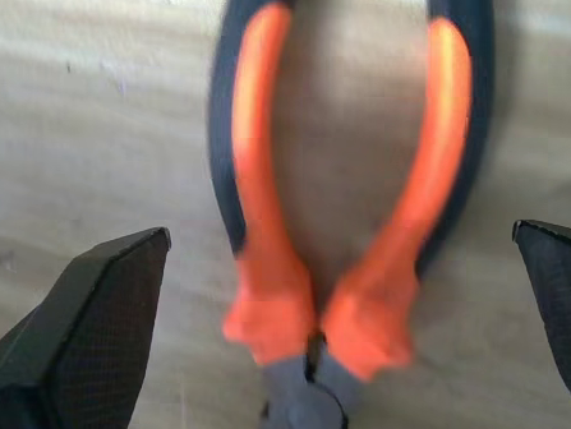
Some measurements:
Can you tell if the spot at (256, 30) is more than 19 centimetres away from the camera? no
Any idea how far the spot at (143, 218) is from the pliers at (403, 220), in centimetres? About 6.9 centimetres.
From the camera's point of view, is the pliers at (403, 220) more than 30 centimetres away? no
